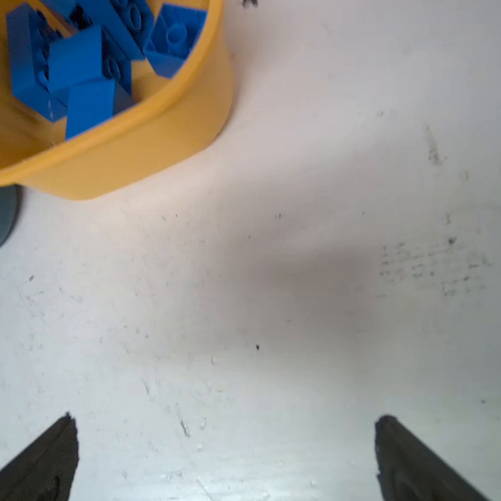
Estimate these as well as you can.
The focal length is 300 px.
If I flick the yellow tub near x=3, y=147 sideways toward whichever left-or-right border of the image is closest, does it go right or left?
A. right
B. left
B.

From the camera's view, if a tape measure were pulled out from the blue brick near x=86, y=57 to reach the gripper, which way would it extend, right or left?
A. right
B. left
A.

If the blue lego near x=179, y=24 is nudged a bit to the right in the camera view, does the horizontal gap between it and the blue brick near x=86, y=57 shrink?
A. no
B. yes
A.

